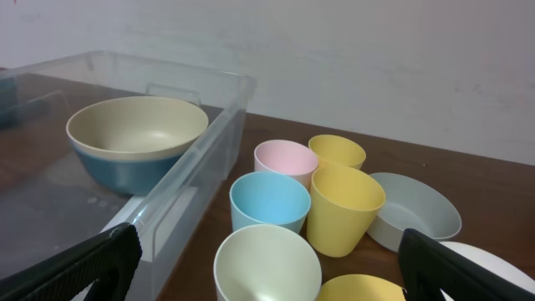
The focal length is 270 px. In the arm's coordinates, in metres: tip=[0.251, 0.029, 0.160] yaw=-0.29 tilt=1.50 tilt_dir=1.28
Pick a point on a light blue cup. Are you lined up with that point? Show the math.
Light blue cup: at (270, 196)
Spot straight below the gripper: below the picture
Offset right in the picture ≈ 0.012 m
Offset up in the picture ≈ 0.170 m
Picture right, in the arm's axes = (cos(yaw), sin(yaw)) = (cos(-0.29), sin(-0.29)) = (0.958, -0.286)
Picture up, in the arm's axes = (-sin(yaw), cos(yaw)) = (0.286, 0.958)
Move = offset right * picture right + offset up * picture up = 0.012 * (0.958, -0.286) + 0.170 * (0.286, 0.958) = (0.060, 0.159) m
Goal = tip + move = (0.251, 0.029) + (0.060, 0.159) = (0.311, 0.188) m
Distance to move = sqrt(0.060^2 + 0.159^2) = 0.170 m
Lined up (within 0.02 m)? 0.170 >= 0.02, so no
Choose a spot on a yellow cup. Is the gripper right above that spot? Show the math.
Yellow cup: at (346, 191)
Spot straight below the gripper: below the picture
Offset right in the picture ≈ 0.103 m
Offset up in the picture ≈ 0.194 m
Picture right, in the arm's axes = (cos(yaw), sin(yaw)) = (cos(-0.29), sin(-0.29)) = (0.958, -0.286)
Picture up, in the arm's axes = (-sin(yaw), cos(yaw)) = (0.286, 0.958)
Move = offset right * picture right + offset up * picture up = 0.103 * (0.958, -0.286) + 0.194 * (0.286, 0.958) = (0.154, 0.156) m
Goal = tip + move = (0.251, 0.029) + (0.154, 0.156) = (0.405, 0.185) m
Distance to move = sqrt(0.154^2 + 0.156^2) = 0.219 m
Lined up (within 0.02 m)? 0.219 >= 0.02, so no
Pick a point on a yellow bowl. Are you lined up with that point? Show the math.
Yellow bowl: at (355, 288)
Spot straight below the gripper: below the picture
Offset right in the picture ≈ 0.086 m
Offset up in the picture ≈ 0.081 m
Picture right, in the arm's axes = (cos(yaw), sin(yaw)) = (cos(-0.29), sin(-0.29)) = (0.958, -0.286)
Picture up, in the arm's axes = (-sin(yaw), cos(yaw)) = (0.286, 0.958)
Move = offset right * picture right + offset up * picture up = 0.086 * (0.958, -0.286) + 0.081 * (0.286, 0.958) = (0.106, 0.053) m
Goal = tip + move = (0.251, 0.029) + (0.106, 0.053) = (0.357, 0.082) m
Distance to move = sqrt(0.106^2 + 0.053^2) = 0.119 m
Lined up (within 0.02 m)? 0.119 >= 0.02, so no
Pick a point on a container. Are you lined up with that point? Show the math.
Container: at (58, 208)
Spot straight below the gripper: below the picture
Offset right in the picture ≈ -0.231 m
Offset up in the picture ≈ 0.173 m
Picture right, in the arm's axes = (cos(yaw), sin(yaw)) = (cos(-0.29), sin(-0.29)) = (0.958, -0.286)
Picture up, in the arm's axes = (-sin(yaw), cos(yaw)) = (0.286, 0.958)
Move = offset right * picture right + offset up * picture up = -0.231 * (0.958, -0.286) + 0.173 * (0.286, 0.958) = (-0.172, 0.232) m
Goal = tip + move = (0.251, 0.029) + (-0.172, 0.232) = (0.079, 0.261) m
Distance to move = sqrt((-0.172)^2 + 0.232^2) = 0.289 m
Lined up (within 0.02 m)? 0.289 >= 0.02, so no
